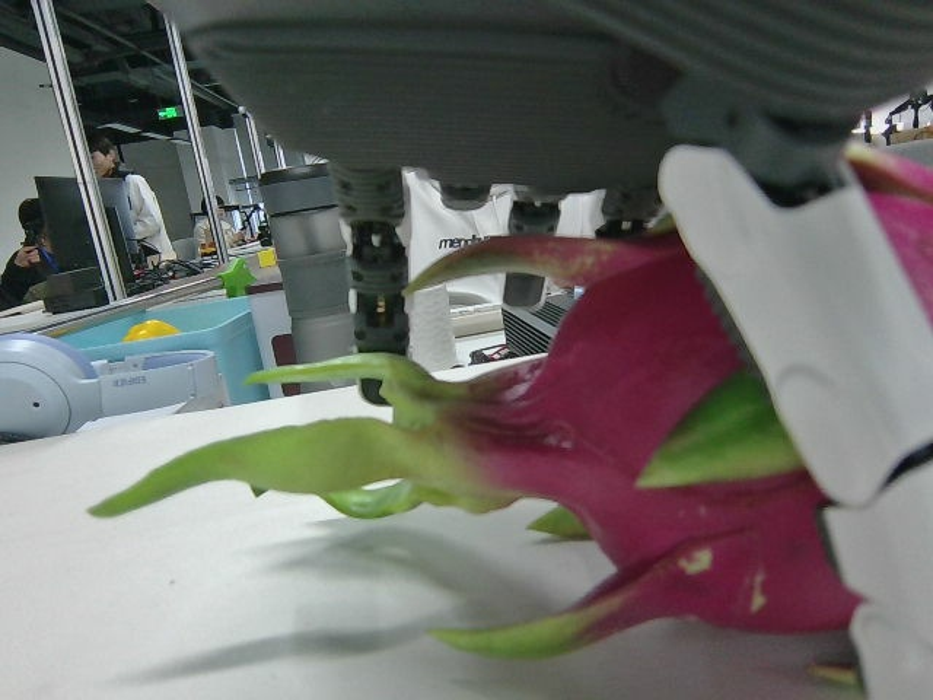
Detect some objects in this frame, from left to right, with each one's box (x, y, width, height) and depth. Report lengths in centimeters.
1. light blue plastic bin: [60, 296, 210, 108]; 62.0 cm
2. yellow ball: [122, 319, 59, 22]; 72.8 cm
3. gray cylindrical container: [259, 163, 95, 200]; 57.8 cm

